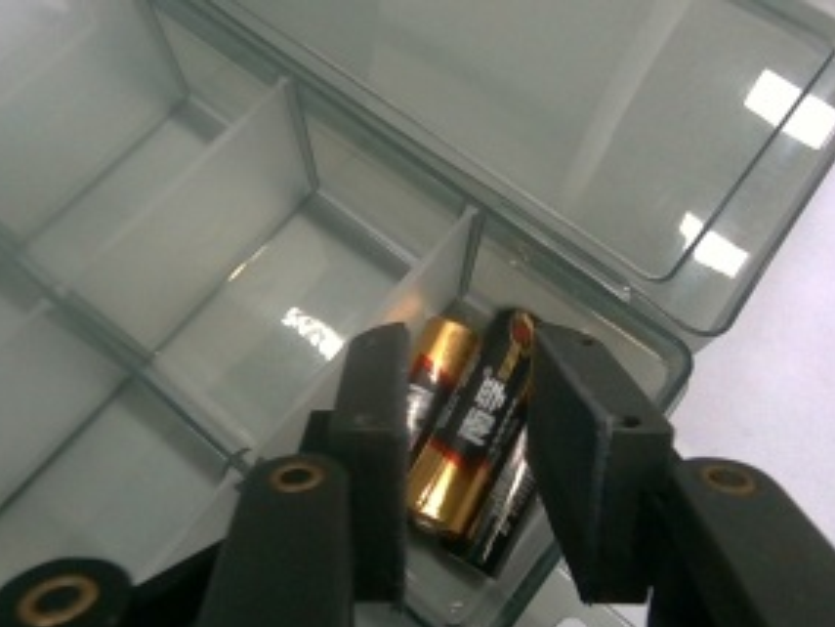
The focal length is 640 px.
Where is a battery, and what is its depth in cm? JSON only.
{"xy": [476, 429], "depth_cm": 13.4}
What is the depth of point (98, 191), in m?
0.169
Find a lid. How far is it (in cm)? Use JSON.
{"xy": [640, 121], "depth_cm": 17.4}
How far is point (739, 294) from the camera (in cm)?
16.0
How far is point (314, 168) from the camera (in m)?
0.159
